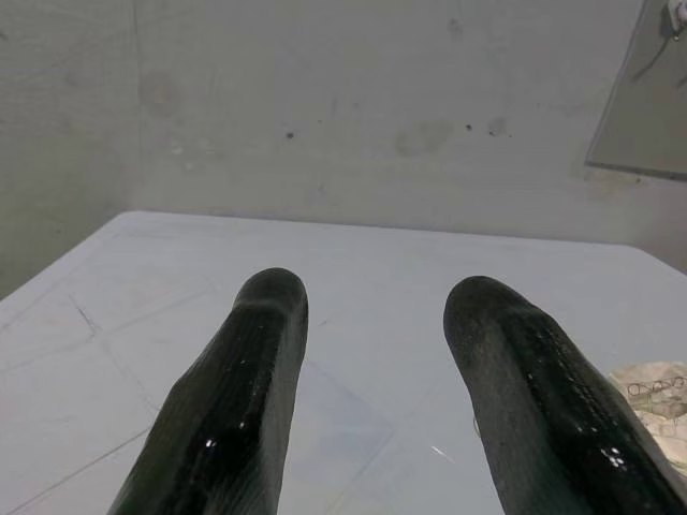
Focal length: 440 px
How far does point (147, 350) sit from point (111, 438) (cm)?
9.0 cm
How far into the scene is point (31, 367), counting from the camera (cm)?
29.3 cm
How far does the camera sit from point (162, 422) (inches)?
2.4 in
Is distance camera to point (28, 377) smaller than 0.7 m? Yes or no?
Yes
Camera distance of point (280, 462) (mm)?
73 mm
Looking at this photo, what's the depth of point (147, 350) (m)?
0.326 m
